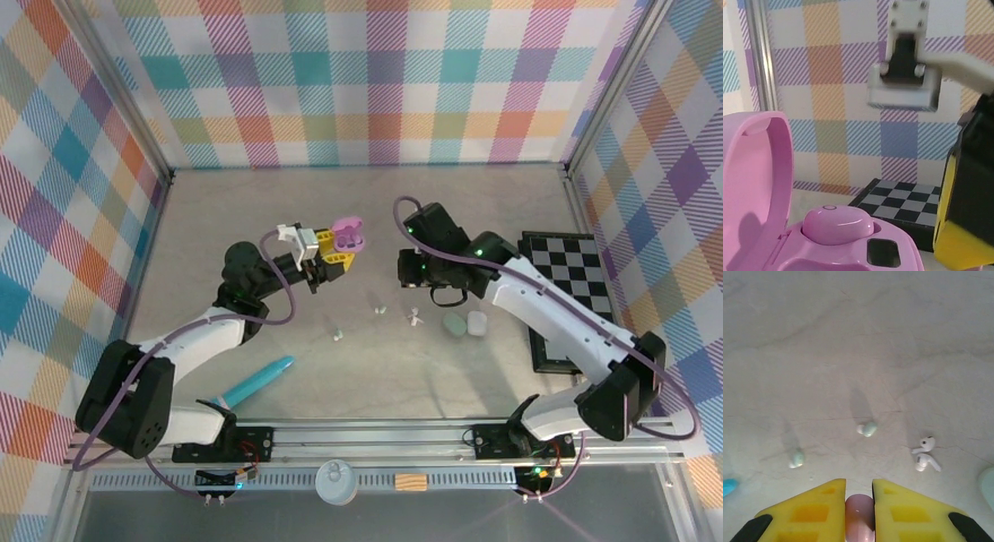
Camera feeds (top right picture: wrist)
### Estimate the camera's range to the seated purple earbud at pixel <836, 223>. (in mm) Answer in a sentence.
The distance from the camera to the seated purple earbud at pixel <836, 223> is 90 mm.

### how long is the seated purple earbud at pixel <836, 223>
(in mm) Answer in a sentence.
In the real world, the longest dimension of the seated purple earbud at pixel <836, 223> is about 21 mm.

